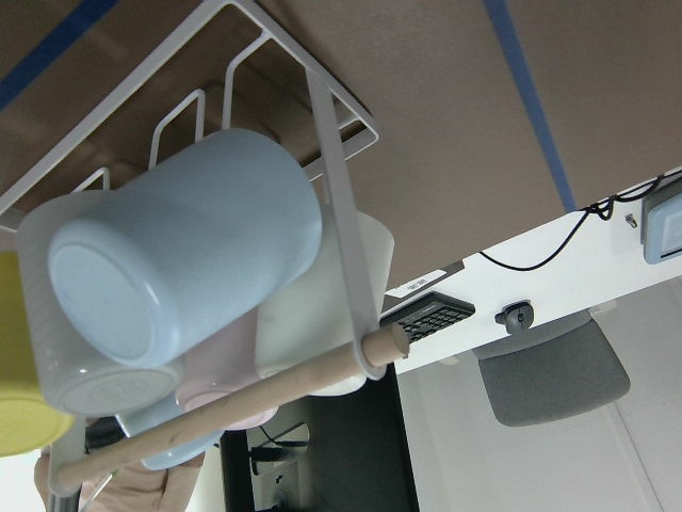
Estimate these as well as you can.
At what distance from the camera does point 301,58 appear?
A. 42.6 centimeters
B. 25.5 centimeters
B
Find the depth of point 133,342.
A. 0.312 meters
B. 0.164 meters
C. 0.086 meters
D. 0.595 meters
B
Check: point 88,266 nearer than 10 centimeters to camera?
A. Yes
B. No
B
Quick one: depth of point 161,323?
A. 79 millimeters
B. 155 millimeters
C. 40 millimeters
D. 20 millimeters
B
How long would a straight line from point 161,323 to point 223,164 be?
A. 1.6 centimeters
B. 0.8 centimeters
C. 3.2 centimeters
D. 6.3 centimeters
D
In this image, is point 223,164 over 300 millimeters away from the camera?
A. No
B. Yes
A
